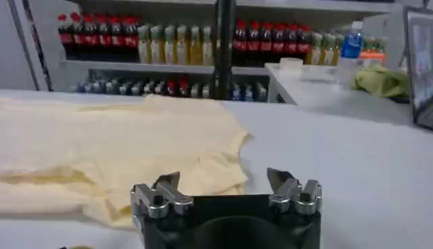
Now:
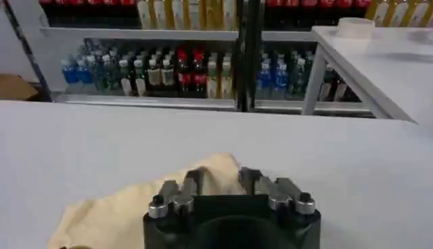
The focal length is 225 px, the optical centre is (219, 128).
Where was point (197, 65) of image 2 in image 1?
[183, 92]
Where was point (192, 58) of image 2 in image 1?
[178, 87]
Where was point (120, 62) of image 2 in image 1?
[120, 88]
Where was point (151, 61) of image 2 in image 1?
[145, 89]
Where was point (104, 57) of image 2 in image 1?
[107, 84]
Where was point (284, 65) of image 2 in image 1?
[250, 93]
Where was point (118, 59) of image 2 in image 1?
[118, 86]
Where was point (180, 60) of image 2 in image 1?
[168, 88]
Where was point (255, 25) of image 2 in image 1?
[226, 62]
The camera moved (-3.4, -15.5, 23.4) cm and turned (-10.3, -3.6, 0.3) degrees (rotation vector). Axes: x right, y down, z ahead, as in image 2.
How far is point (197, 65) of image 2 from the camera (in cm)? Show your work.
In image 1: (183, 92)
Lens distortion: small
With the camera's turn undone = (183, 92) rotated by (10.3, 3.6, -0.3) degrees = (196, 49)
Parallax in y = 49 - 65 = -16 px
Pixels from centre = 49 - 128 = -79 px
Depth = (focal length · move down - pixels from centre · move ahead) / parallax = (225 · (-15.5) - (-79) · 23.4) / (-16) = (-3487.5 - (-1848.6)) / (-16) = -1638.9 / (-16) = 102.4 cm
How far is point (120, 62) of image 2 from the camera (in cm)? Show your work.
In image 1: (120, 88)
Lens distortion: small
With the camera's turn undone = (120, 88) rotated by (10.3, 3.6, -0.3) degrees = (132, 47)
Parallax in y = 47 - 62 = -15 px
Pixels from centre = 47 - 128 = -81 px
Depth = (focal length · move down - pixels from centre · move ahead) / parallax = (225 · (-15.5) - (-81) · 23.4) / (-15) = (-3487.5 - (-1895.4)) / (-15) = -1592.1 / (-15) = 106.1 cm
